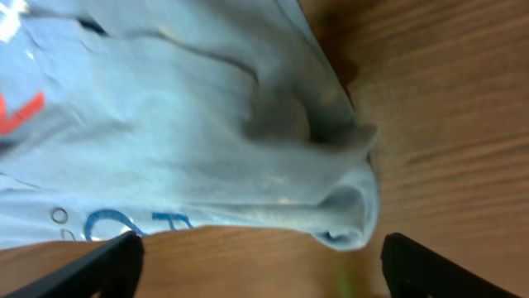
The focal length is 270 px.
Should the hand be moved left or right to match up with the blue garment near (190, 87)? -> left
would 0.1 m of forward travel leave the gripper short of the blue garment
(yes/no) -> No
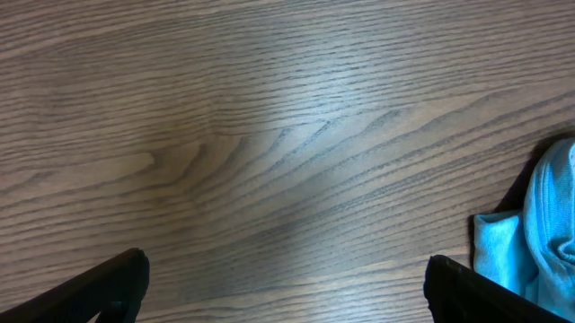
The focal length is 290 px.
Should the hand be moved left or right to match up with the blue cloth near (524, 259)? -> right
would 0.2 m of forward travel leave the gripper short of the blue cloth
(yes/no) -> No
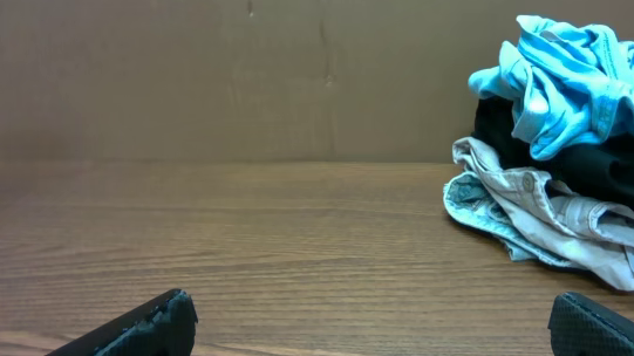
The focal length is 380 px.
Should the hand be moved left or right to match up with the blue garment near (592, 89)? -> right
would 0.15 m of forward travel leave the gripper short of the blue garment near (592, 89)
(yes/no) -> Yes
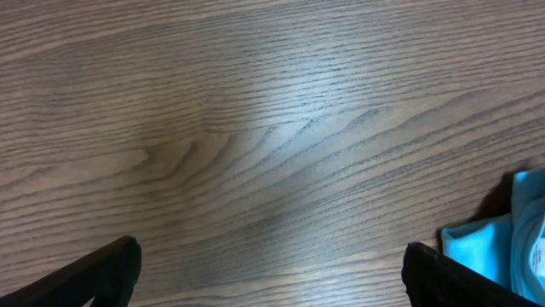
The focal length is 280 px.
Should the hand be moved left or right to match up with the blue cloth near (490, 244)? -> right
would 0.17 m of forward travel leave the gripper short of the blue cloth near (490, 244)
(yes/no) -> No
